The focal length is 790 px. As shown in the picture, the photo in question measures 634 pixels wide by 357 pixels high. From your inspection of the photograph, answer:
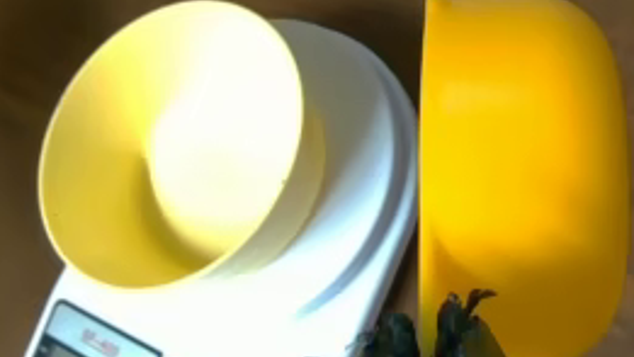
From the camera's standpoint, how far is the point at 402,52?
0.378m

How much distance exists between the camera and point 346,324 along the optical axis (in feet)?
1.058

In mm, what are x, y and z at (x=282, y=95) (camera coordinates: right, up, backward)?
(-13, 34, -323)

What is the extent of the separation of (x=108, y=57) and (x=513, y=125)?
0.265m

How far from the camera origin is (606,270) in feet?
0.360

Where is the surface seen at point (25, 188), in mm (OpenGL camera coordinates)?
(-157, -4, -452)

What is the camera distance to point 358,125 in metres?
0.330

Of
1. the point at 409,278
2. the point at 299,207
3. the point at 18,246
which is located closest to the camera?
the point at 299,207

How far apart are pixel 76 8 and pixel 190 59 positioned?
174 millimetres

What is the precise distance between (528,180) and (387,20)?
291mm

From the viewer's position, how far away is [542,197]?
10.8 centimetres

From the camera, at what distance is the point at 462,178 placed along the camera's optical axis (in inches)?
4.28

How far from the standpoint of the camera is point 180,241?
1.130 feet

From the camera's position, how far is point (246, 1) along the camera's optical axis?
1.413 feet

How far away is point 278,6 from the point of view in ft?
1.379

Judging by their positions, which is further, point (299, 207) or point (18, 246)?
point (18, 246)

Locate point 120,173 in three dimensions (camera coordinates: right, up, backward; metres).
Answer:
(-0.084, 0.003, -0.355)

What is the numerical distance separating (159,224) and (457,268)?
0.257 meters

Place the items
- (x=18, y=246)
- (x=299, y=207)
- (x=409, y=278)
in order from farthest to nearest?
(x=18, y=246) → (x=409, y=278) → (x=299, y=207)

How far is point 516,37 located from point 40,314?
358 mm

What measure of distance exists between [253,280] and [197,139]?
0.068m
